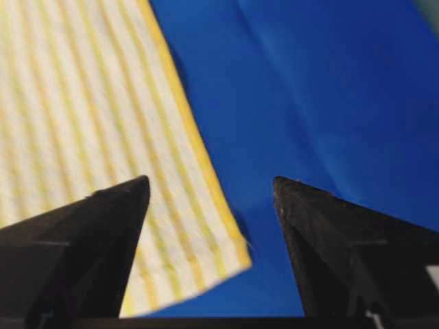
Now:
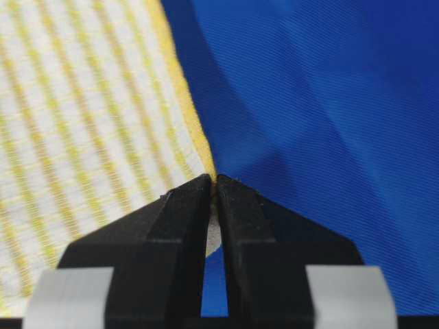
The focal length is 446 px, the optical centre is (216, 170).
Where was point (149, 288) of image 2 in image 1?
on the gripper
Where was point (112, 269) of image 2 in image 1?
on the gripper
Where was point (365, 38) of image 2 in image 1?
[363, 115]
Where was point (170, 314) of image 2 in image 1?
on the gripper
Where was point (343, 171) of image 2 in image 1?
hidden
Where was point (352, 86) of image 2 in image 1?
[353, 151]
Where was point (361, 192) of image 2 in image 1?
hidden
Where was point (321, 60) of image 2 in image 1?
[328, 130]
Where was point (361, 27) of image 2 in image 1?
[360, 106]
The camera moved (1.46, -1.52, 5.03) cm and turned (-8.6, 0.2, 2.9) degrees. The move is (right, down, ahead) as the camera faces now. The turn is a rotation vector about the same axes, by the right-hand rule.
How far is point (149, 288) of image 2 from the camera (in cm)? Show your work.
Same point in image 1: it moves with the camera, so can't triangulate
Estimated depth ≈ 7.8 cm
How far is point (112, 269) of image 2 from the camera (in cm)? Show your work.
Same point in image 1: it moves with the camera, so can't triangulate
Estimated depth ≈ 7.9 cm
